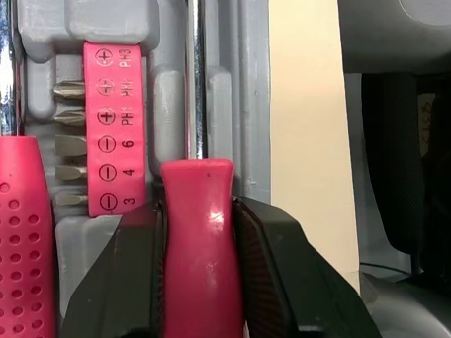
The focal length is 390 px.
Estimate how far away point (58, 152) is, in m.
0.11
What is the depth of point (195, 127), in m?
0.11
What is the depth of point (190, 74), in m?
0.11
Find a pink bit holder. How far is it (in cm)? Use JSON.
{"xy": [114, 127], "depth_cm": 10.9}
